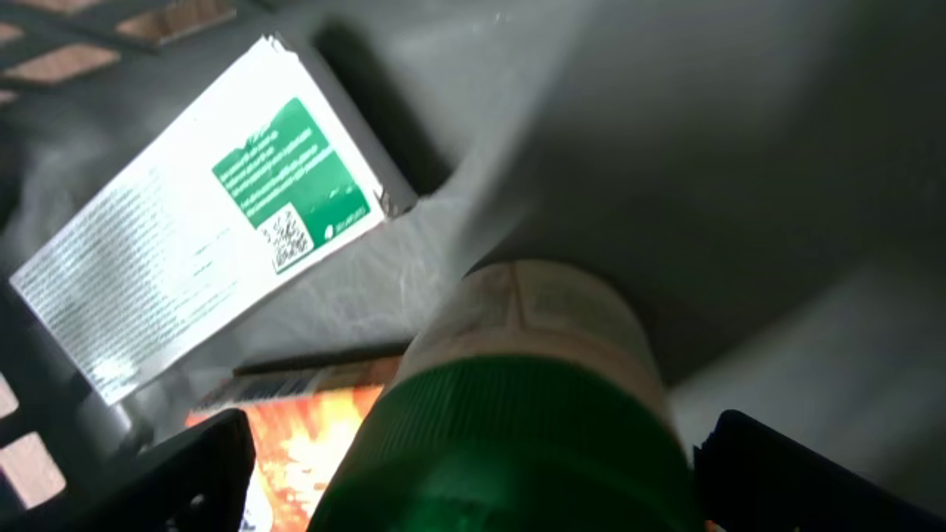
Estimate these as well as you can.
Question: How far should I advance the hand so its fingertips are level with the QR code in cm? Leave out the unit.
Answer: 4.6

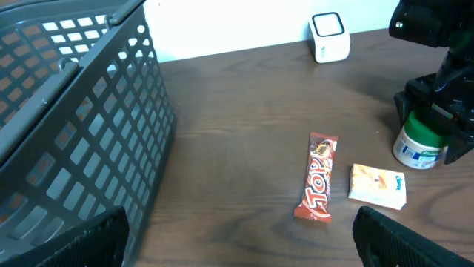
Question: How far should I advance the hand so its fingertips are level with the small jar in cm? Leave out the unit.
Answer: 24.5

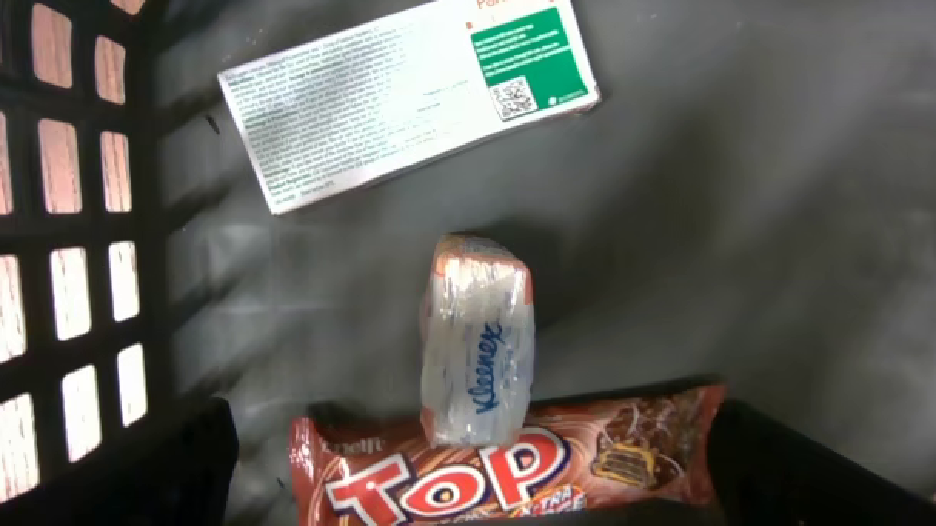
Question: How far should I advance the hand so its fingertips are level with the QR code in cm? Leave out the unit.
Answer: 11.1

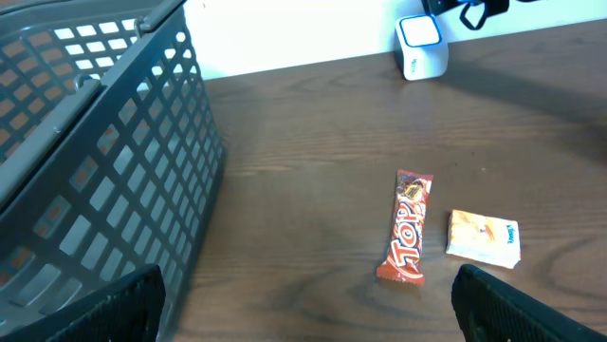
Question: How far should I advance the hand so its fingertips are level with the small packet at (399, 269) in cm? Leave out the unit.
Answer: 20.4

